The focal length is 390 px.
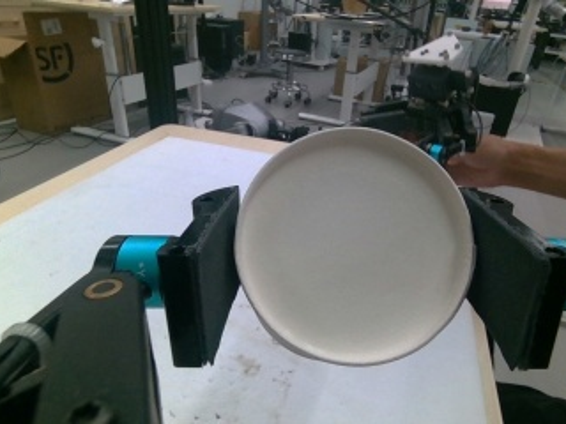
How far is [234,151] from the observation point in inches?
26.30

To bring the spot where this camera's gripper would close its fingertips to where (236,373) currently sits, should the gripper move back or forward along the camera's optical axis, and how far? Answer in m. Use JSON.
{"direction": "forward", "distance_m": 0.176}

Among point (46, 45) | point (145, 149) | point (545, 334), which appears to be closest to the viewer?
point (545, 334)

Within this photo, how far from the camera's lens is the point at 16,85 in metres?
2.27

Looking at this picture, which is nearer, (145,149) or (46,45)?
(145,149)

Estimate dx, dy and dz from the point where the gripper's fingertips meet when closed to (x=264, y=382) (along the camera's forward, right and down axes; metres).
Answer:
(0.170, -0.032, 0.118)

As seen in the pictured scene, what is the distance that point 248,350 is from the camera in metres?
0.31

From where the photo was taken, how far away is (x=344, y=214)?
96 mm

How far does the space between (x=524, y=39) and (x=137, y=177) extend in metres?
3.33

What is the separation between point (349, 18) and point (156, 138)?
2517 mm

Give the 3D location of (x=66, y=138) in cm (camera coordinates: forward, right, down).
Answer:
(231.5, -124.7, -42.5)

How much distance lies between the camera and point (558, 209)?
187.7cm

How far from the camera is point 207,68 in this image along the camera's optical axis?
3749 mm

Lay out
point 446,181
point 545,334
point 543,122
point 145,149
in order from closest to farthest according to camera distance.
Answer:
point 545,334
point 446,181
point 145,149
point 543,122

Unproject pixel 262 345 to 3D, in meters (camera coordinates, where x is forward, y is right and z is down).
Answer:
(0.312, -0.016, 0.108)

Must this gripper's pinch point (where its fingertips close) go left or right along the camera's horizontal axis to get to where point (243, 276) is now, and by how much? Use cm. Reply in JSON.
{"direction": "left", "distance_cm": 2.8}

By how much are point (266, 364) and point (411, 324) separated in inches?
9.08

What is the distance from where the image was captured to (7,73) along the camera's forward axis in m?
2.25

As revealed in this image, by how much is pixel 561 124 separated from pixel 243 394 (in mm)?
4017

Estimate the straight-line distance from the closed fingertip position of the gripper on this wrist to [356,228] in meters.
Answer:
0.02

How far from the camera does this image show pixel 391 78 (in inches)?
138.90

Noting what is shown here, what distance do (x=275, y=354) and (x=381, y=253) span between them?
0.24 m

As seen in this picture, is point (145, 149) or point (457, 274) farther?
point (145, 149)

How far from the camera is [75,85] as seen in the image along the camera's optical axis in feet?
7.71

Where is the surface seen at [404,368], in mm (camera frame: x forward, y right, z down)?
(296, 96, 124)

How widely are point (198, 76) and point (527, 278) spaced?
110.85 inches

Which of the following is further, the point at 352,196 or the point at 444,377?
the point at 444,377
